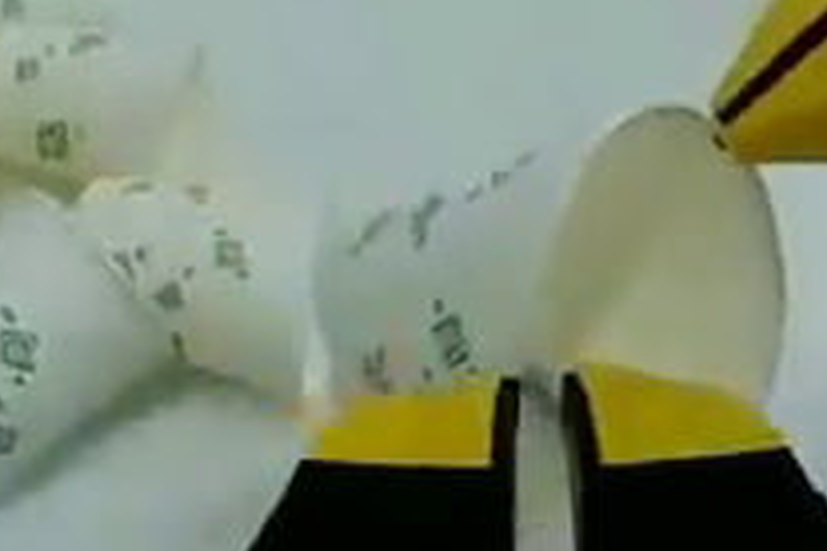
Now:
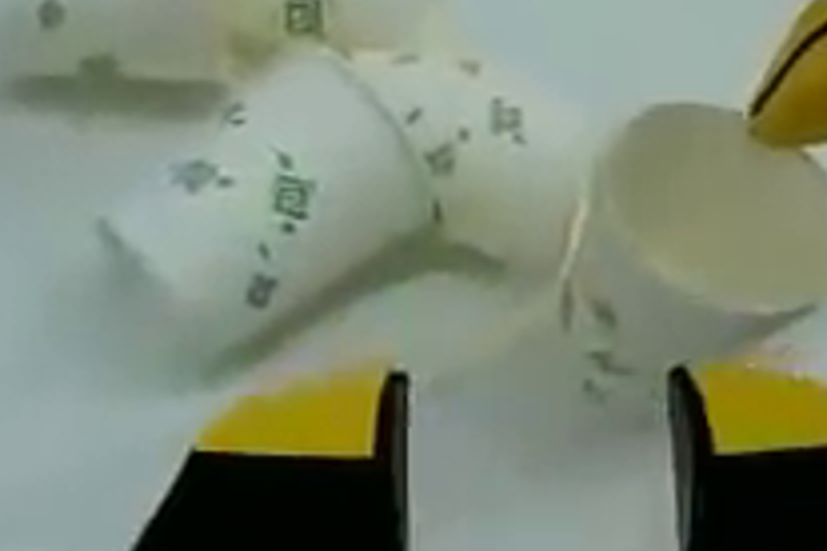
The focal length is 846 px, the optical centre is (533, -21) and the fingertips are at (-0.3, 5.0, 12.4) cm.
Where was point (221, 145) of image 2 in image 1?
out of view
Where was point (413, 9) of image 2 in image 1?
[163, 123]
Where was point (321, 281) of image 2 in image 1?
[70, 419]
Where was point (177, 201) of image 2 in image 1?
out of view
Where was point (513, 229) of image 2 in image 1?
[249, 359]
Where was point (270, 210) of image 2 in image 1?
out of view
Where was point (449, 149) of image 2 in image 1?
[175, 287]
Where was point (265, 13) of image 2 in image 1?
[18, 140]
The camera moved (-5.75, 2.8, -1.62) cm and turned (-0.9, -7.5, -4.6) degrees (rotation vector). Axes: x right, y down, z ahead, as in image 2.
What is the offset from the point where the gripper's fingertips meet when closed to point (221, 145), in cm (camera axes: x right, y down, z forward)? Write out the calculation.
In image 1: out of view, so can't triangulate
Depth by eye ≈ 22.2 cm
Right of the camera ≈ -8.7 cm
Down from the camera ≈ 4.7 cm
From the fingertips = (right, down, depth) - fingertips = (-8.7, 4.7, 22.2) - (-0.3, 5.0, 12.4) = (-8.4, -0.3, 9.8) cm
Would closing now pinch that exact spot? no
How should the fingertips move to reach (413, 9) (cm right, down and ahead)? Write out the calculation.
In image 1: (163, 123)
Lens distortion: too large to triangulate
Depth by eye ≈ 31.0 cm
Right of the camera = (x - centre x) × depth / focal length = (413 - 533) × 31.0 / 846 = -4.4 cm
Down from the camera = (y - centre y) × depth / focal length = (9 - (-21)) × 31.0 / 846 = 1.1 cm
From the fingertips = (right, down, depth) - fingertips = (-4.4, 1.1, 31.0) - (-0.3, 5.0, 12.4) = (-4.1, -3.9, 18.6) cm
Would closing now pinch that exact spot? no
